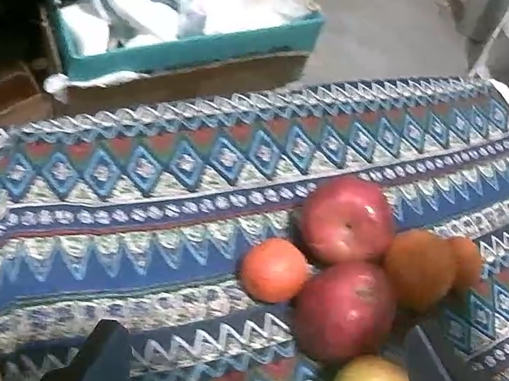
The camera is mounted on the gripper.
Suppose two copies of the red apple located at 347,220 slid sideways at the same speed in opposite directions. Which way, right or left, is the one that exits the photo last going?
Left.
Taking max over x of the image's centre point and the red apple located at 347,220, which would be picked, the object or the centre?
The object.
